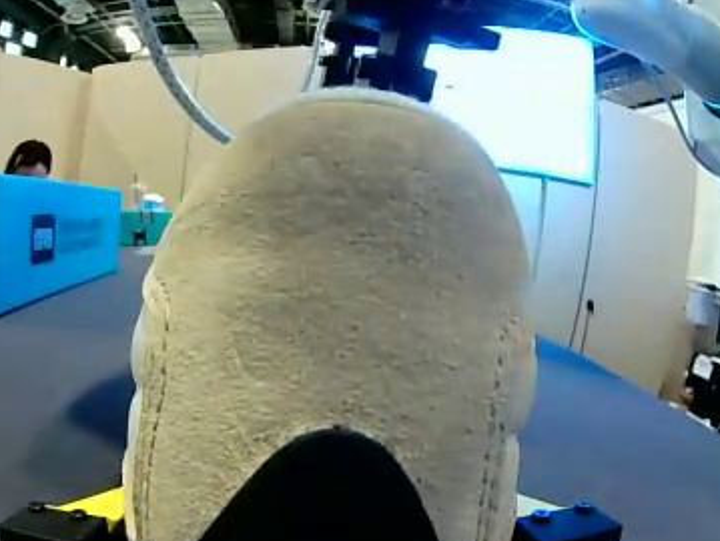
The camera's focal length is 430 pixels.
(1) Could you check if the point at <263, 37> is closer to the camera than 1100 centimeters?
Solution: yes
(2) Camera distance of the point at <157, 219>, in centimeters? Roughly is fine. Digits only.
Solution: 169
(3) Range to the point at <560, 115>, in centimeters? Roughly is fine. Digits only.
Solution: 148
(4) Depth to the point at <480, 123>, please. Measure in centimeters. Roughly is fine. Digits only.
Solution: 161
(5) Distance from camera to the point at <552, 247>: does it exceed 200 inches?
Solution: no
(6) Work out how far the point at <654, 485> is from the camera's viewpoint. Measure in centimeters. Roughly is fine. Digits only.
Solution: 17
